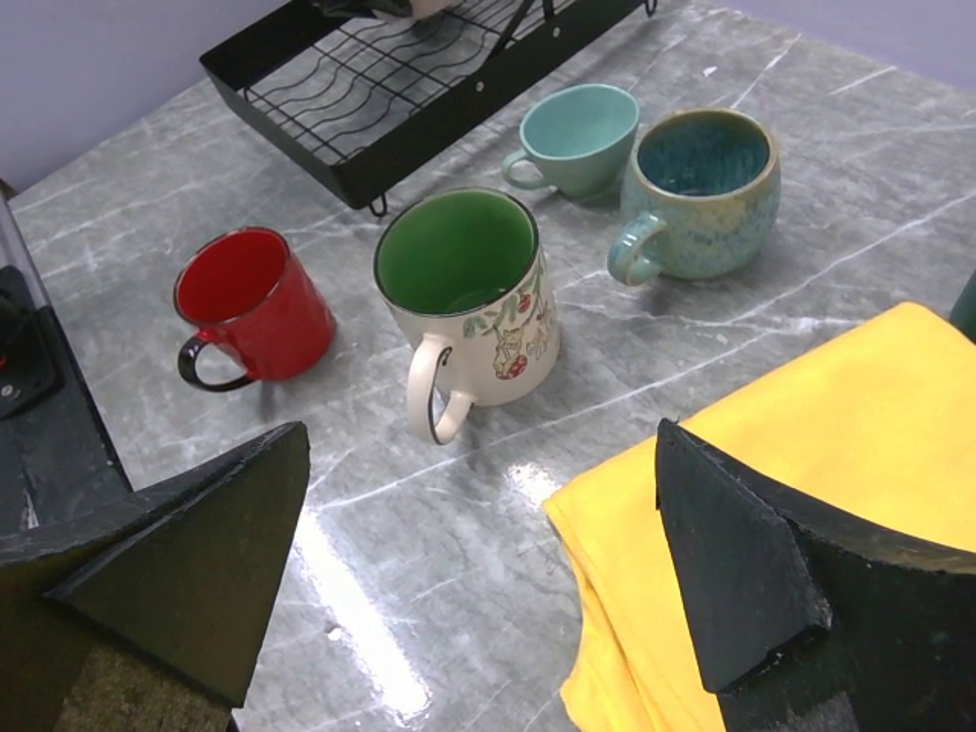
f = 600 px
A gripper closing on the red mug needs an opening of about 8.9 centimetres.
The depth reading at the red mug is 45.5 centimetres.
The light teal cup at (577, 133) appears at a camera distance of 50.8 centimetres.
